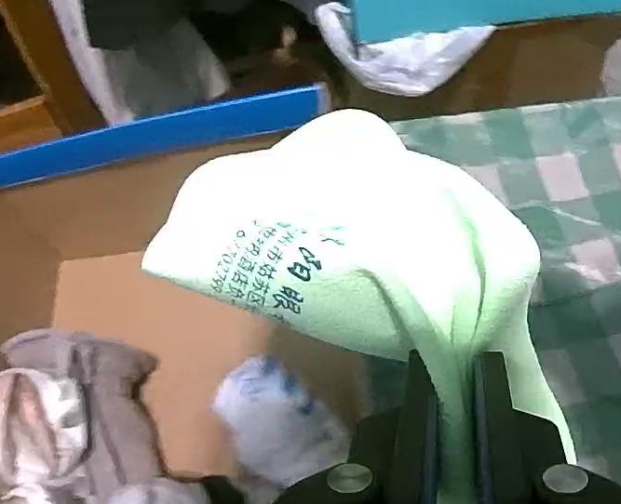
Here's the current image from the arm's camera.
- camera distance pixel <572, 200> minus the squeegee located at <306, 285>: Squeegee not visible
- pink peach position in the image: Not visible
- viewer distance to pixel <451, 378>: 113 mm
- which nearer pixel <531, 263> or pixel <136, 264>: Pixel <531, 263>
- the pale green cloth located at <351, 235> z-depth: 126 mm
